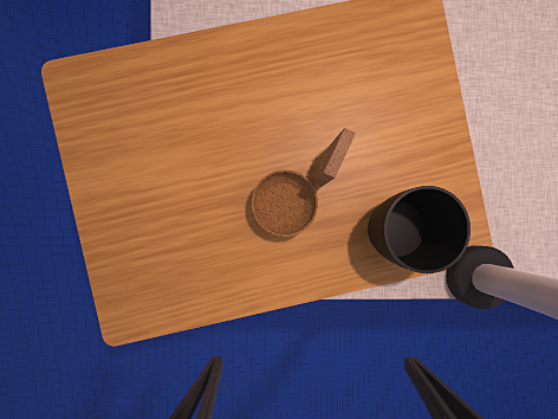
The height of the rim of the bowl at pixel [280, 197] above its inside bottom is 2.1cm.
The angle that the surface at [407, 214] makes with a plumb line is 90°.
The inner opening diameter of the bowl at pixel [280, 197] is 8.5cm.
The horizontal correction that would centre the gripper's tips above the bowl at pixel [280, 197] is 8.2cm.
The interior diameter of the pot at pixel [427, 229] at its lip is 9.9cm.
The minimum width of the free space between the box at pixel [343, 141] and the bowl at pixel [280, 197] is 0.7cm.
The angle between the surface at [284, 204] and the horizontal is 0°.
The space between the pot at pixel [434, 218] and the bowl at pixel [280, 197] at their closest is 7.6cm.
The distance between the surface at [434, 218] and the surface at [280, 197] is 21.7cm.
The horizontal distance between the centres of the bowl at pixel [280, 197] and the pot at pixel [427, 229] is 17.1cm.
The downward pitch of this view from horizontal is 85°.
